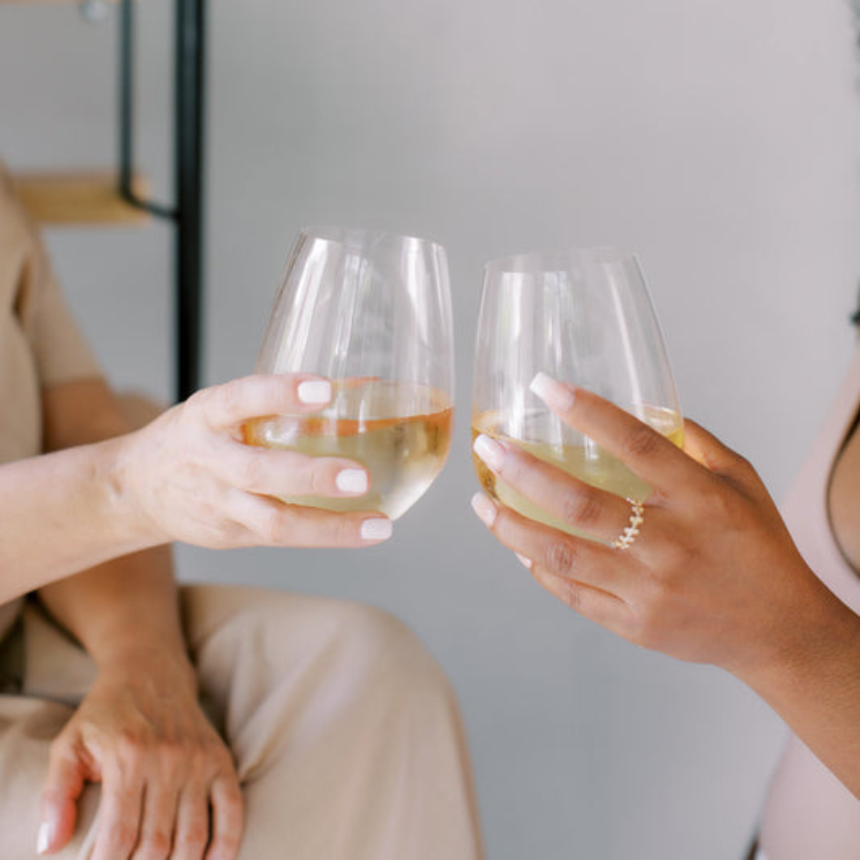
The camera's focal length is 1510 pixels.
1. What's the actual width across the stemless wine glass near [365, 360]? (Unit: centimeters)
8.2 centimeters
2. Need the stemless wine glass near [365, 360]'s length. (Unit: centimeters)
11.9 centimeters
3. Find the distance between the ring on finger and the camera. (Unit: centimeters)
58.4 centimeters
